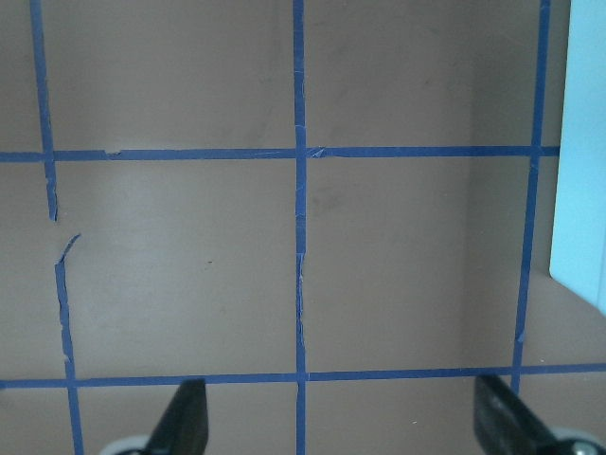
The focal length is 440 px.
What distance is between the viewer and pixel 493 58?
0.427 m

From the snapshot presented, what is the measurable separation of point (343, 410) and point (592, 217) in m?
0.318

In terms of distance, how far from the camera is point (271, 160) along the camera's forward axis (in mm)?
437

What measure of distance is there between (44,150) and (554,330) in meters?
0.562

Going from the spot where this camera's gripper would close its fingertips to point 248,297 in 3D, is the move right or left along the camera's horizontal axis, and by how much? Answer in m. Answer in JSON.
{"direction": "left", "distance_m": 0.071}

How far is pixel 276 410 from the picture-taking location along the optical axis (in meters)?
0.487

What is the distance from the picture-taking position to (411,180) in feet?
1.462

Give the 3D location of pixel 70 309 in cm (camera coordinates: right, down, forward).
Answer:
(-24.4, 8.5, 45.7)

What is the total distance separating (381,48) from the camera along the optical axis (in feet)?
1.383

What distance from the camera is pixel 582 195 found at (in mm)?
407

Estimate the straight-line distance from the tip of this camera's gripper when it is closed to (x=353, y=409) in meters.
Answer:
0.363

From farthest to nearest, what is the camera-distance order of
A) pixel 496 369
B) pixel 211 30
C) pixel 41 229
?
1. pixel 496 369
2. pixel 41 229
3. pixel 211 30

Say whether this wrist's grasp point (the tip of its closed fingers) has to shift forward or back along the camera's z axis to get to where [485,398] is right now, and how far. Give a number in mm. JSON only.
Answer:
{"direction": "back", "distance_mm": 26}

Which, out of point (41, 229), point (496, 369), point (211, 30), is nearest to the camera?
point (211, 30)

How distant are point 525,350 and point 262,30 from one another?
43.3 cm

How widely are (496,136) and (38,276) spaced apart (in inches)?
19.13

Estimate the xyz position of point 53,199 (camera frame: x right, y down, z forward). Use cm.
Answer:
(-24.9, -2.8, 43.6)

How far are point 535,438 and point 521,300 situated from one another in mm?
407

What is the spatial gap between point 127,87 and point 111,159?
71mm

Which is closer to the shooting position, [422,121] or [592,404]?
[422,121]

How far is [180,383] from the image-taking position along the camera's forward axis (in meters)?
0.477

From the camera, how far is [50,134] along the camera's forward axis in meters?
0.425

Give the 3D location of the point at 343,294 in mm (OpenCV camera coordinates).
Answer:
(40, 70, 465)

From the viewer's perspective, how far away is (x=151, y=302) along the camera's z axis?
1.507 feet

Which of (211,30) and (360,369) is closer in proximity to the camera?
(211,30)

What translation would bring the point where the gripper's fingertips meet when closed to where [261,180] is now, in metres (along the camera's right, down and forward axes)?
(-0.055, -0.105, 0.280)

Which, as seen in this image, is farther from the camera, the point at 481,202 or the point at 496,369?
the point at 496,369
